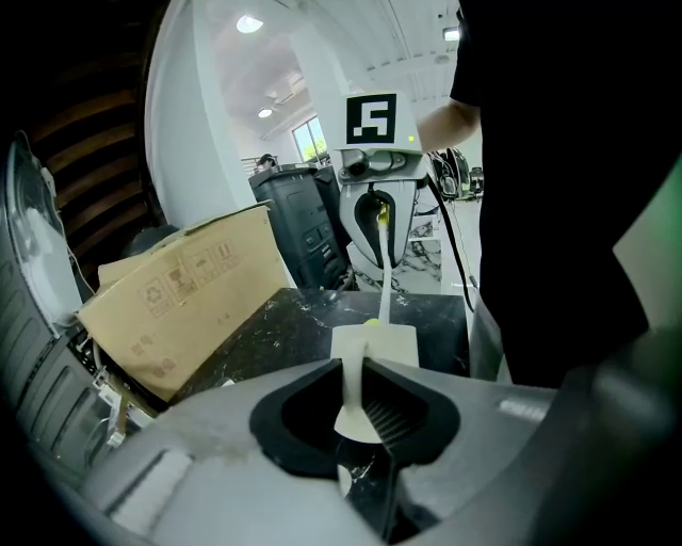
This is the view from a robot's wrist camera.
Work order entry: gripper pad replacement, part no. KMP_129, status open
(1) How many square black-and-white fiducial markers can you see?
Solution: There is one black-and-white marker in view.
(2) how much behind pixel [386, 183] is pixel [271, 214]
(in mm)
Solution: 676
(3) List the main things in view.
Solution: Cardboard box, dark bins, two grippers, pale strip-like item, dark marbled surface, person in black
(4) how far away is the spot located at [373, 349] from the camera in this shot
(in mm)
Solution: 121
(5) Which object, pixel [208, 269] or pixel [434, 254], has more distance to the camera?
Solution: pixel [434, 254]
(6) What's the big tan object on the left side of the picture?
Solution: It's a cardboard box with handling symbols printed on it.
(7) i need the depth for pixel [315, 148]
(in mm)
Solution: 4120
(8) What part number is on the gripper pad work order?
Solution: KMP_129
